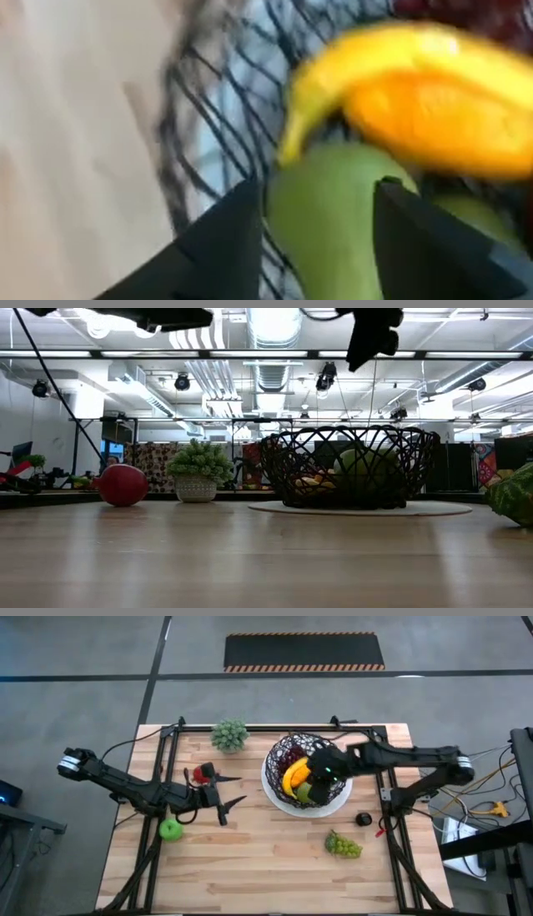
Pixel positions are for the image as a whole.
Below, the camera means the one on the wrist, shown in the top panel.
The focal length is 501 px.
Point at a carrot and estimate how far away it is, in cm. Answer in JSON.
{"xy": [446, 125], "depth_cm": 26.7}
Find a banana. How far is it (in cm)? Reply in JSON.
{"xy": [438, 56], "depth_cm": 27.8}
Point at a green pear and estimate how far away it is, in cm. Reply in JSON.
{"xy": [328, 231], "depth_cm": 23.7}
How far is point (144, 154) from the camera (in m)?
0.334
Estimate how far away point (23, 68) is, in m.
0.347
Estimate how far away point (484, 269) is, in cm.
6.5
